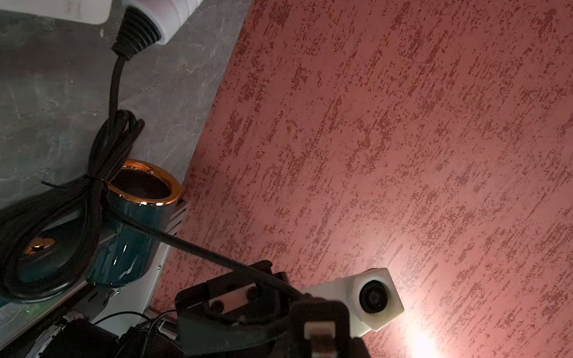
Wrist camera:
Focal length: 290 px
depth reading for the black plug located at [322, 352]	82 millimetres
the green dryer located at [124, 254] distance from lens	310 millimetres
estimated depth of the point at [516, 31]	474 millimetres
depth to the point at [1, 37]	179 millimetres
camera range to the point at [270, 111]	572 millimetres
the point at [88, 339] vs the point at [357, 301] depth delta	139 millimetres
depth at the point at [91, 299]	407 millimetres
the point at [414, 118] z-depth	535 millimetres
